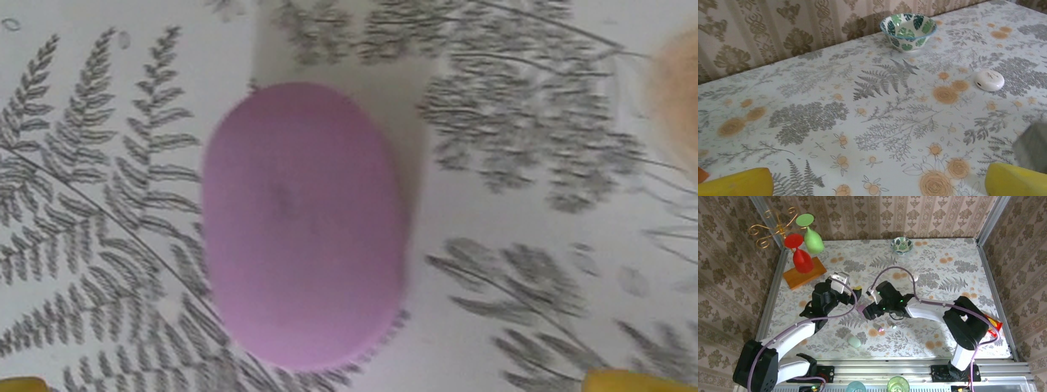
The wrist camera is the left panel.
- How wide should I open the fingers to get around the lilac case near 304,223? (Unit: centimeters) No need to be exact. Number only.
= 4
